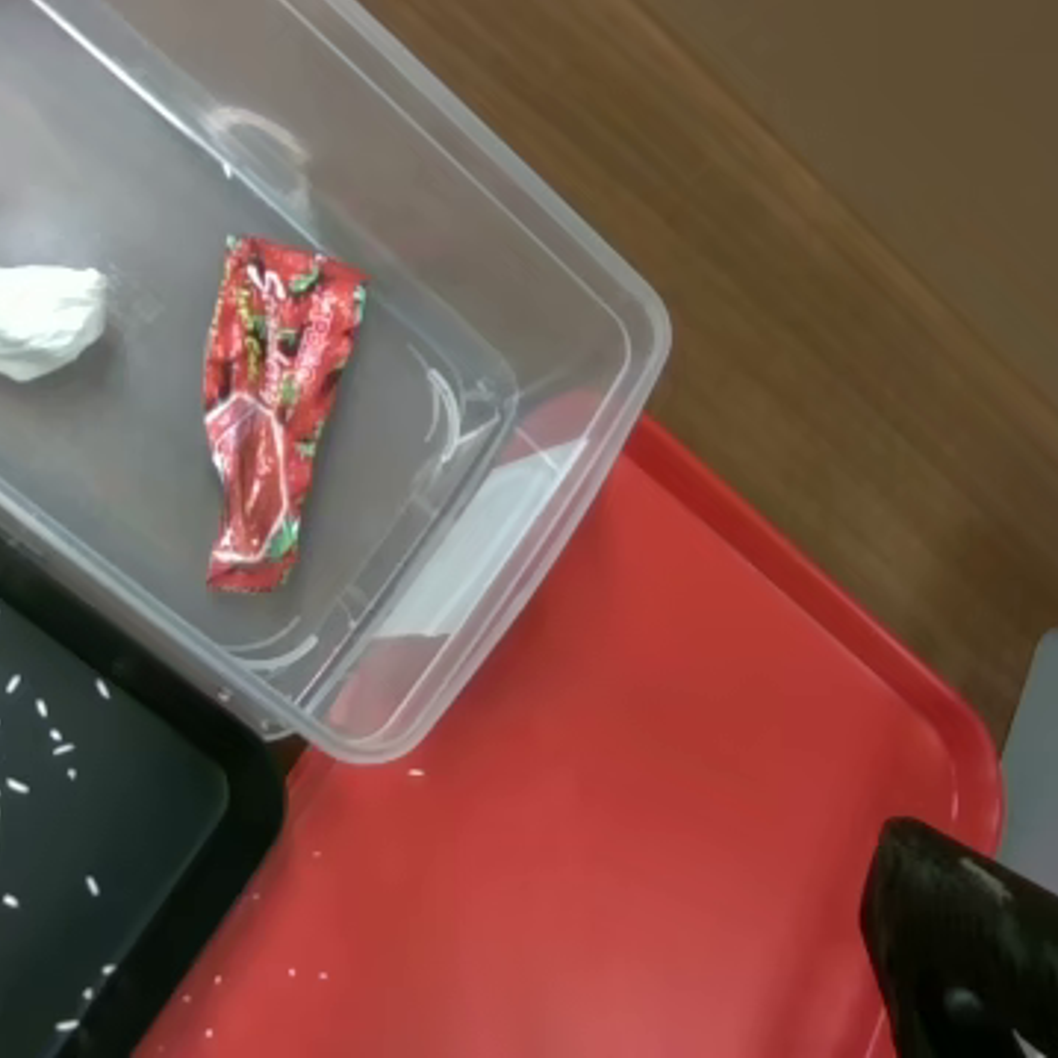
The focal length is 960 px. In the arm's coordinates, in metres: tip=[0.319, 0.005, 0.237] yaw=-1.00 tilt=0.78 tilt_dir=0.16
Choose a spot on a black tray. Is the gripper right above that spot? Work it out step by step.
Black tray: at (160, 820)
Where the gripper would land: (126, 793)
Offset right in the picture ≈ 0.011 m
Offset up in the picture ≈ -0.008 m
Picture right, in the arm's axes = (cos(yaw), sin(yaw)) = (cos(-1.00), sin(-1.00)) = (0.540, -0.841)
Picture up, in the arm's axes = (-sin(yaw), cos(yaw)) = (0.841, 0.540)
Move = offset right * picture right + offset up * picture up = 0.011 * (0.540, -0.841) + (-0.008) * (0.841, 0.540) = (-0.001, -0.014) m
Goal = tip + move = (0.319, 0.005) + (-0.001, -0.014) = (0.318, -0.009) m
Distance to move = sqrt((-0.001)^2 + (-0.014)^2) = 0.014 m
Lined up (within 0.02 m)? 0.014 < 0.02, so yes
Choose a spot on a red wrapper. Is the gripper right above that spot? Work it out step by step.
Red wrapper: at (293, 296)
Where the gripper would land: (126, 793)
Offset right in the picture ≈ 0.045 m
Offset up in the picture ≈ 0.184 m
Picture right, in the arm's axes = (cos(yaw), sin(yaw)) = (cos(-1.00), sin(-1.00)) = (0.540, -0.841)
Picture up, in the arm's axes = (-sin(yaw), cos(yaw)) = (0.841, 0.540)
Move = offset right * picture right + offset up * picture up = 0.045 * (0.540, -0.841) + 0.184 * (0.841, 0.540) = (0.179, 0.062) m
Goal = tip + move = (0.319, 0.005) + (0.179, 0.062) = (0.498, 0.067) m
Distance to move = sqrt(0.179^2 + 0.062^2) = 0.189 m
Lined up (within 0.02 m)? 0.189 >= 0.02, so no
